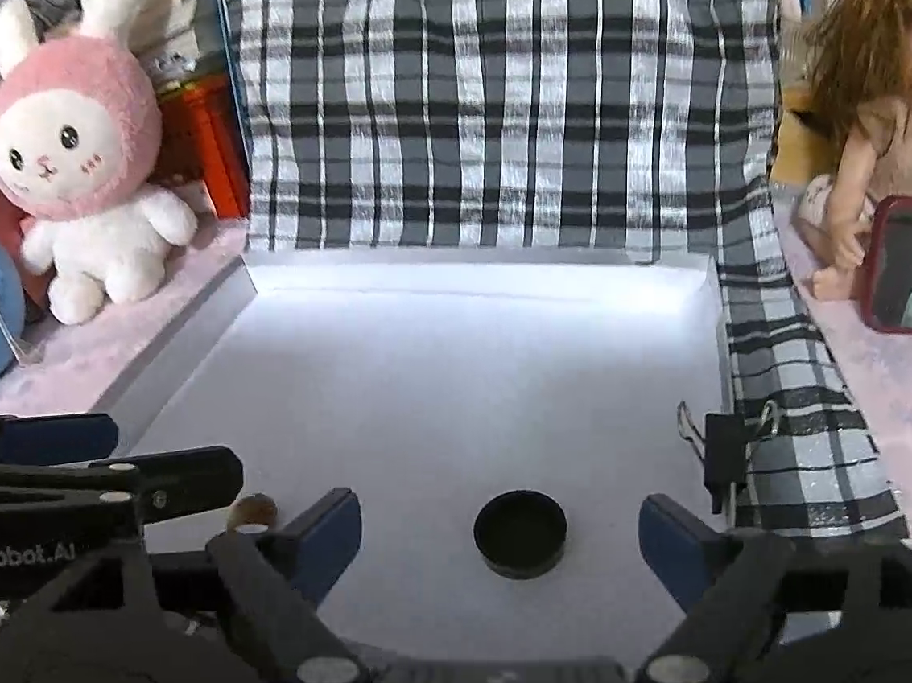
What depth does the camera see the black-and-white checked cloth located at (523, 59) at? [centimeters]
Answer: 37.9 centimeters.
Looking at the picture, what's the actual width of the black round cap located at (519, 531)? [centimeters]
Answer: 3.4 centimeters.
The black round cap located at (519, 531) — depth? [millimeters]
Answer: 217 millimeters.
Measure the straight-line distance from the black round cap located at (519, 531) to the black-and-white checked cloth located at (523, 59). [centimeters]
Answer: 31.5 centimeters.
